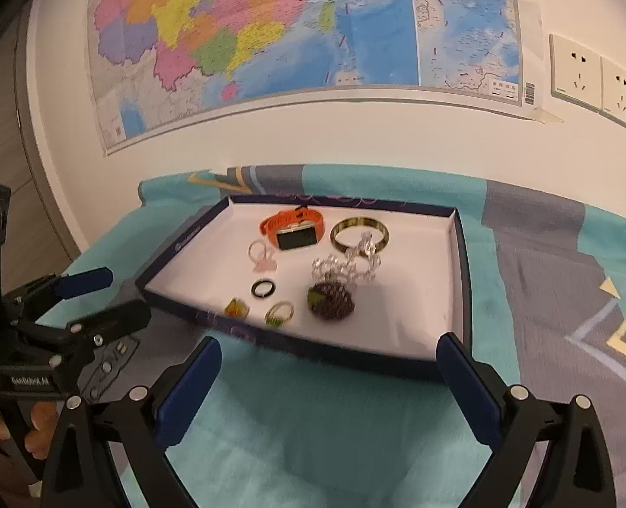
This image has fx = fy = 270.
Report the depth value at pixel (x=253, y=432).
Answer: 0.138 metres
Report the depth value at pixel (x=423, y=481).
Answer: 0.096 metres
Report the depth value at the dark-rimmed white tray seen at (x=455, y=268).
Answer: 0.216 metres
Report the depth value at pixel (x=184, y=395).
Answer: 0.072 metres
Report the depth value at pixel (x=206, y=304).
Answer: 0.234 metres
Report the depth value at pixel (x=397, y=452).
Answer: 0.115 metres
